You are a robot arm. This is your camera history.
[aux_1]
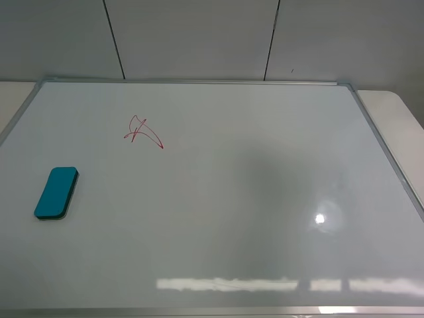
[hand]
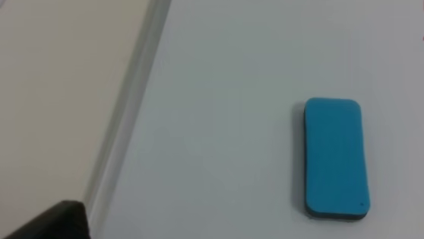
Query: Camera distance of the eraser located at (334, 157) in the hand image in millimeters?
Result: 367 millimeters
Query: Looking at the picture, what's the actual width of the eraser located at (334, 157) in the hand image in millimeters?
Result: 48 millimeters
